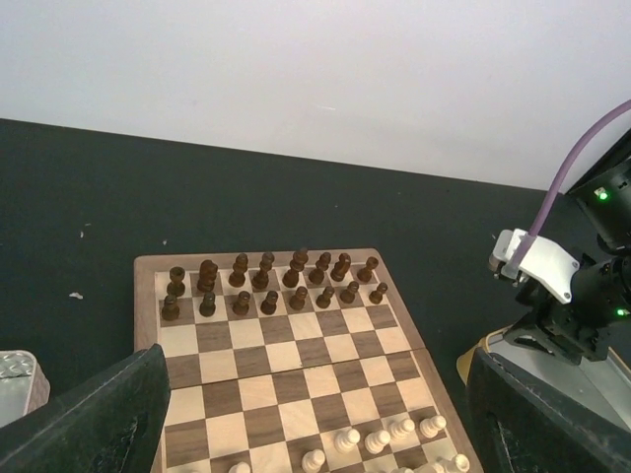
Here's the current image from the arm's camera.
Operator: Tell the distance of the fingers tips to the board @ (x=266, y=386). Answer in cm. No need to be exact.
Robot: The fingertips are 27 centimeters from the board @ (x=266, y=386).
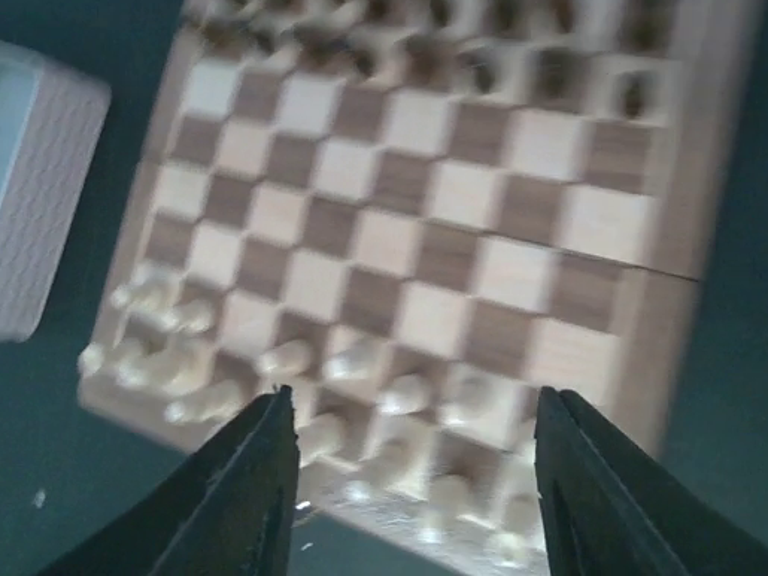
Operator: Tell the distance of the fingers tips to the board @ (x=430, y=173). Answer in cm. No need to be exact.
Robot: The fingertips are 18 centimeters from the board @ (x=430, y=173).
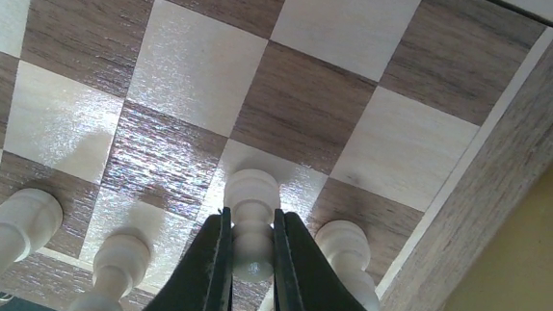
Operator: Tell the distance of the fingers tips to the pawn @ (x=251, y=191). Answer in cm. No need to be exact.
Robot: The fingertips are 1 centimeter from the pawn @ (x=251, y=191).
